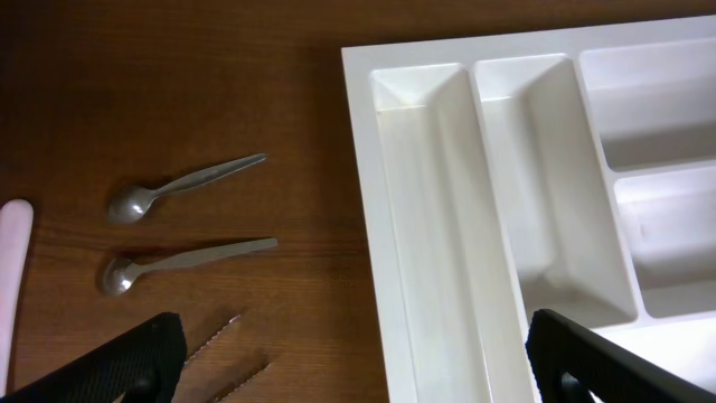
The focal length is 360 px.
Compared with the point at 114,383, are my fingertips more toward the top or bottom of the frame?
top
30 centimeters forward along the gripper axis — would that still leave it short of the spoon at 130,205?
no
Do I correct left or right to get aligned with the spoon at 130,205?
left
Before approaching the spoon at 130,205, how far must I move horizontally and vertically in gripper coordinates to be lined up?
left 17.4 centimeters / down 5.1 centimeters
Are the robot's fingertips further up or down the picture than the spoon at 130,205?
down
